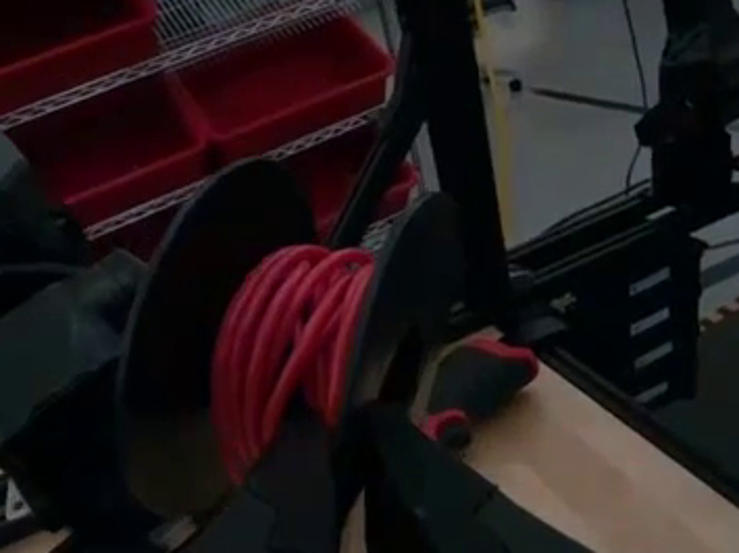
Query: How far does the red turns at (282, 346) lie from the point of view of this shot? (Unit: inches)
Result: 4.1in
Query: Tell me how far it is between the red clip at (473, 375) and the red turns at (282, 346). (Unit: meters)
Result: 0.398m
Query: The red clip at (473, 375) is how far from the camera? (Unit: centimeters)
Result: 48.8cm
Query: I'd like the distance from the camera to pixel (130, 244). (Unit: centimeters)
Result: 181.9cm
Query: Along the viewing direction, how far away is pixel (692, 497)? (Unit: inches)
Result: 16.0in
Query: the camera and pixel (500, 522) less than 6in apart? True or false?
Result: True
